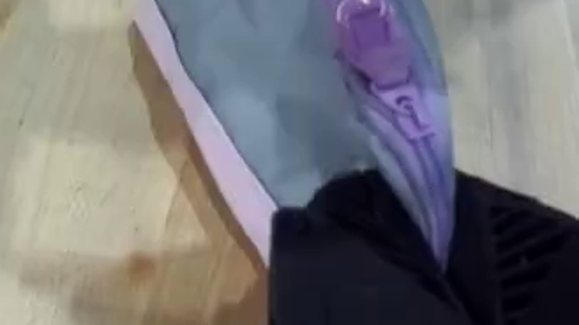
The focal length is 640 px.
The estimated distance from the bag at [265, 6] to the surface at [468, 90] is 5.3 in.
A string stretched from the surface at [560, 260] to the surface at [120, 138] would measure 7.0 in.
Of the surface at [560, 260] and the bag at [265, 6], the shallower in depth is the surface at [560, 260].
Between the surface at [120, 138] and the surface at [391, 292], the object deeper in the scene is the surface at [120, 138].
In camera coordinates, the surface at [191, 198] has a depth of 10.2 in.
